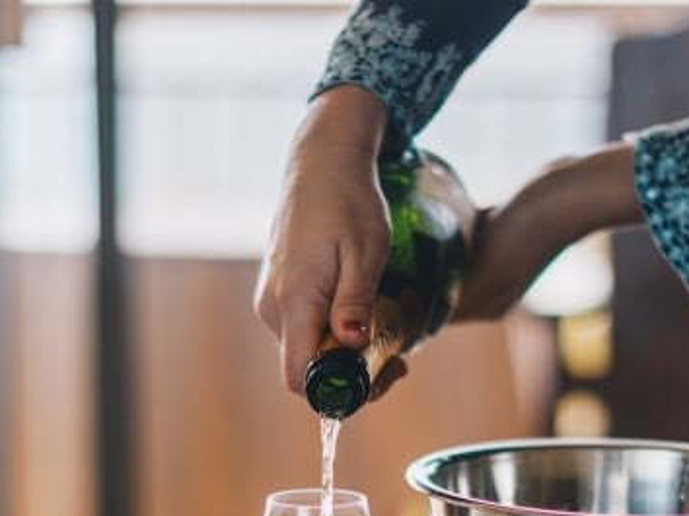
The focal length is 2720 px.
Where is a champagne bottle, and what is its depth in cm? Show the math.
Pixel: (401, 279)
Edges: (339, 417), (452, 170)
Size in pixels = √((452 - 339)² + (417 - 170)²) = 272 px
Actual size ≈ 14.9 cm
Depth = focal length × actual size / size in pixels = 2720 × 14.9 / 272 = 149.0 cm
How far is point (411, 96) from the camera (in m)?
1.52
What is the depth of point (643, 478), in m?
1.43
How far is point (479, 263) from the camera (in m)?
1.56
